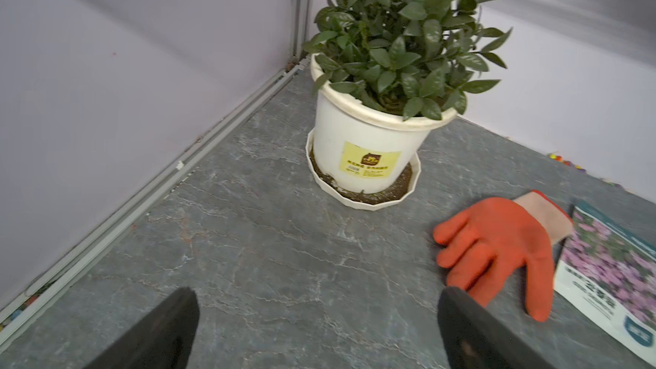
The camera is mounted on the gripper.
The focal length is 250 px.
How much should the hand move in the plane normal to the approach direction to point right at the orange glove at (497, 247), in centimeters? right: 22.2 cm / down: 14.2 cm
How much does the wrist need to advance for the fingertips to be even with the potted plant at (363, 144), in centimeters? approx. 18.2 cm
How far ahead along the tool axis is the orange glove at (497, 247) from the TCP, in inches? approx. 6.5 in
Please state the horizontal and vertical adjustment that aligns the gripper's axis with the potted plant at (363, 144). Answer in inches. right: 2.1 in / down: 0.9 in
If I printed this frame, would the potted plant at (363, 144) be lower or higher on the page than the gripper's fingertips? higher
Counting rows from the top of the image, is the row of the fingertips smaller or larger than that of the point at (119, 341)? smaller
